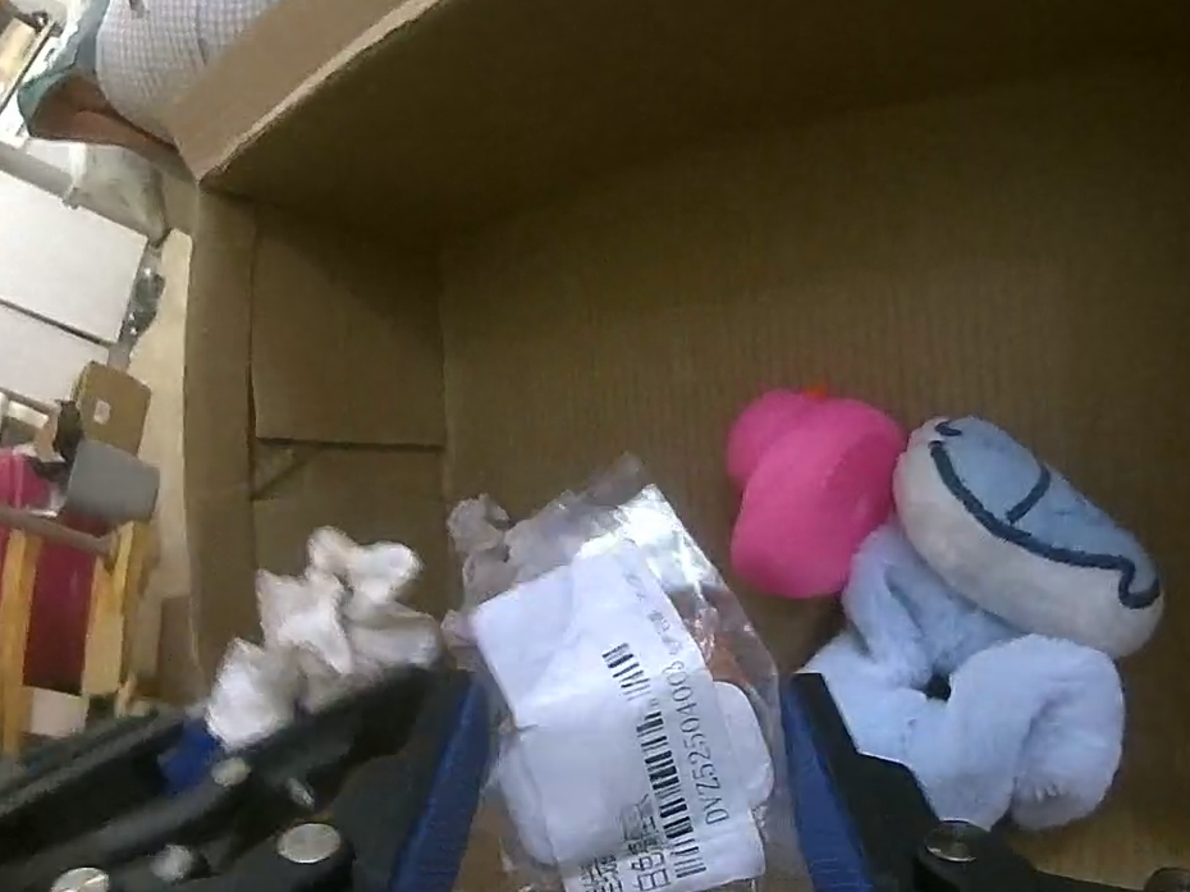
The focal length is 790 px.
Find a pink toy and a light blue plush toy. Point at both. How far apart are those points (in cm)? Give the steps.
Pink toy: at (806, 504), depth ≈ 16.5 cm
Light blue plush toy: at (987, 698), depth ≈ 12.2 cm
Gap in the image plane ≈ 4.0 cm
Depth gap = 16.5 - 12.2 = 4.3 cm
Total distance = √(gap in the image plane² + depth gap²) = √(4.0² + 4.3²) = 5.9 cm
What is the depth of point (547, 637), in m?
0.116
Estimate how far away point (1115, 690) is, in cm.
11.5
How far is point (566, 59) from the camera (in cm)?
16.2
